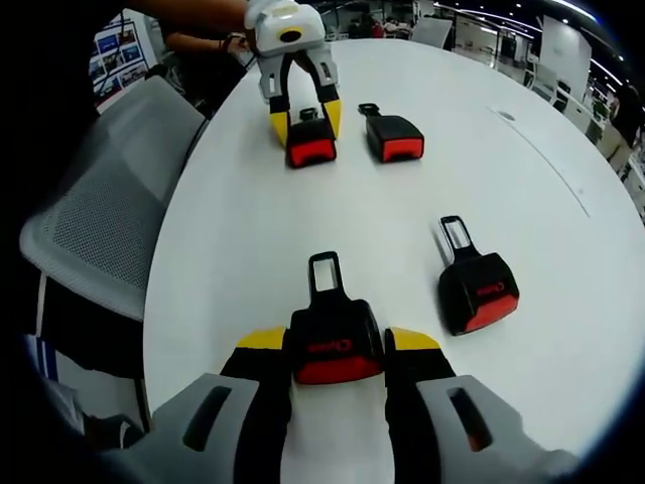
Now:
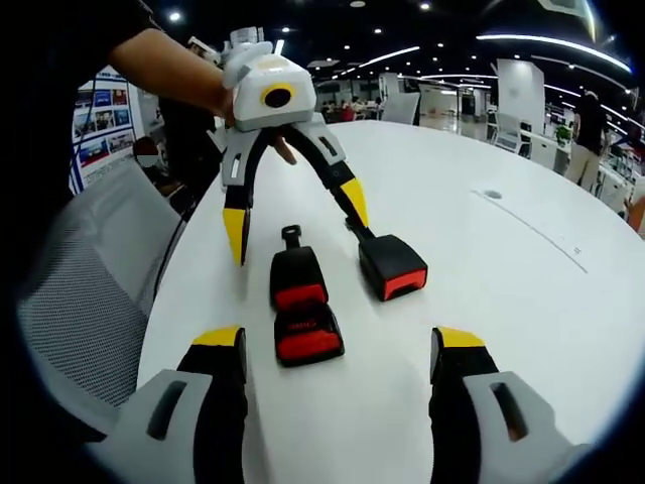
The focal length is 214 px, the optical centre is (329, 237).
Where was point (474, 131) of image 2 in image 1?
[511, 74]
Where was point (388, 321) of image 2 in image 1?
[385, 177]
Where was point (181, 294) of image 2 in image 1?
[206, 170]
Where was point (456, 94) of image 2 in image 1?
[496, 34]
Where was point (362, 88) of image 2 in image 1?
[394, 10]
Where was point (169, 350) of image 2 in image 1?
[192, 213]
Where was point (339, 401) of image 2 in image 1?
[333, 234]
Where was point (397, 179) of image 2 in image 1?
[415, 85]
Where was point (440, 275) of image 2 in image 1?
[439, 155]
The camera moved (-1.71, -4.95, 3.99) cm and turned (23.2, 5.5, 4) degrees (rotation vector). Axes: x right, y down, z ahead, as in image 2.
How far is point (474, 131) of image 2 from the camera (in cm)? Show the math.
Match in image 1: (511, 74)
Lens distortion: too large to triangulate
Depth ~ 381.6 cm
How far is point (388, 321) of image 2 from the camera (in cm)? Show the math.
Match in image 1: (385, 177)
Lens distortion: too large to triangulate
Depth ~ 17.0 cm
